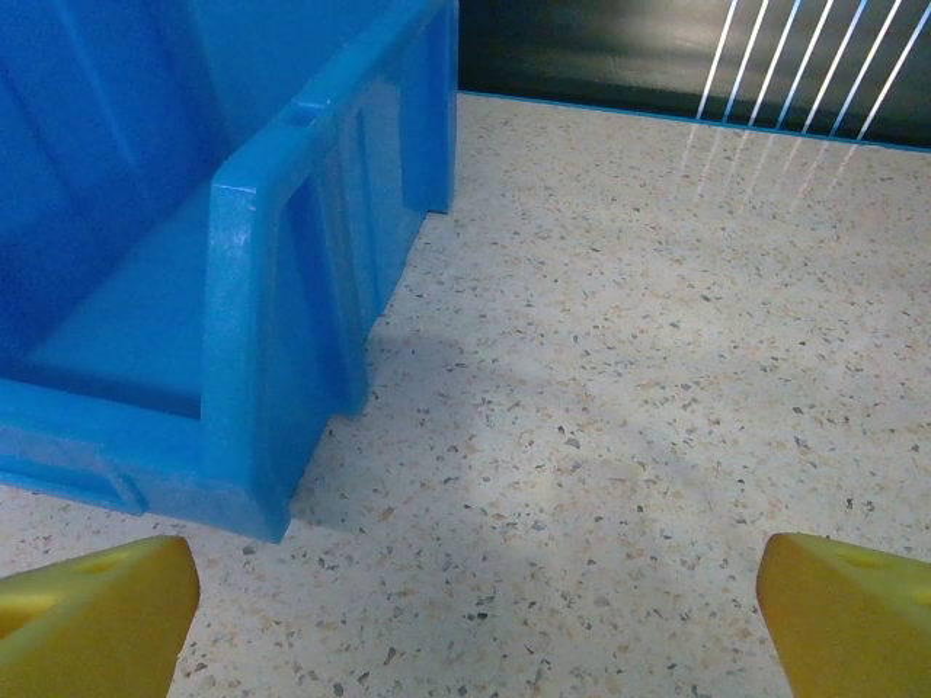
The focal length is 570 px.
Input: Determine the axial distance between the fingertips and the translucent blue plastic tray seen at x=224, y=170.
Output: About 5.1 cm.
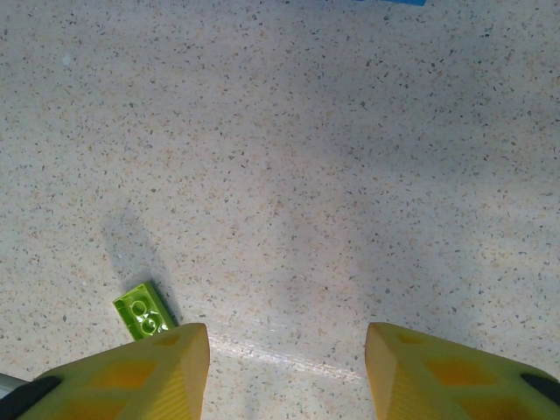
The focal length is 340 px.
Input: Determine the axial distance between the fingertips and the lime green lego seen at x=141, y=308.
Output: About 14.6 cm.
